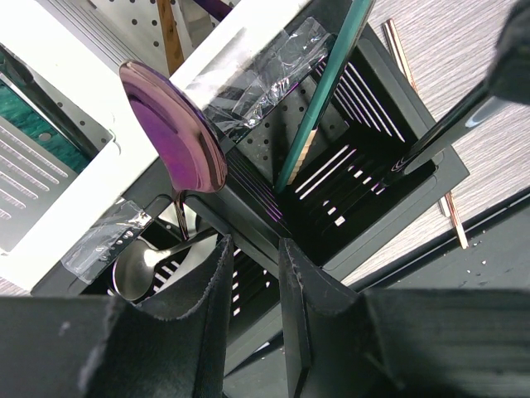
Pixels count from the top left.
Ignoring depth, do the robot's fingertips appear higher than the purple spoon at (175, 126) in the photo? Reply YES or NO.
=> NO.
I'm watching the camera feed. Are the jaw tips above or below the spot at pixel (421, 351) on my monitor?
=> In the picture, the jaw tips are above the spot at pixel (421, 351).
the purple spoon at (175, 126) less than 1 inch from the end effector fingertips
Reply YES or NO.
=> NO
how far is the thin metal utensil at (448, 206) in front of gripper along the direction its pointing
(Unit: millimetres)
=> 110 millimetres ahead.
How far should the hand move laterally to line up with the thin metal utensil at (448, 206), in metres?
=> 0.18 metres right, roughly.
